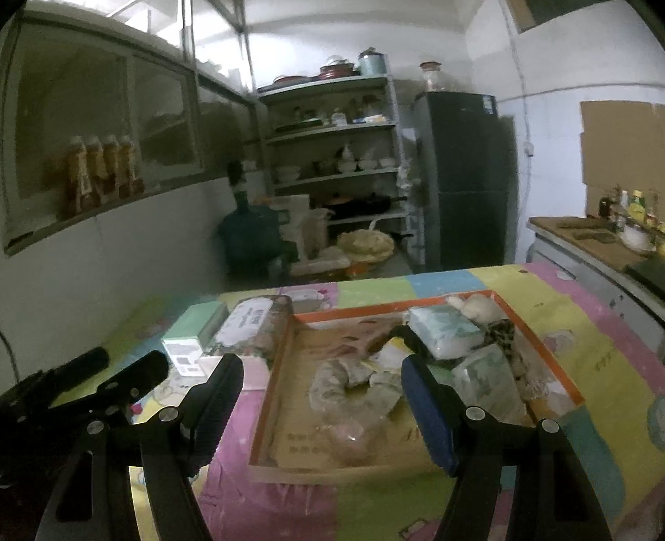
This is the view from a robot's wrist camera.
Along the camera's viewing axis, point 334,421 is 0.21 meters out.
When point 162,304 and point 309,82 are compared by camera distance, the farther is point 309,82.
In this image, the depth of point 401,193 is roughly 2.13 meters.
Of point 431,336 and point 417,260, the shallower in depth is point 431,336.
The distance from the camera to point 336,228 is 2.09 meters.
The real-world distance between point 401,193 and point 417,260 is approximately 0.59 meters.
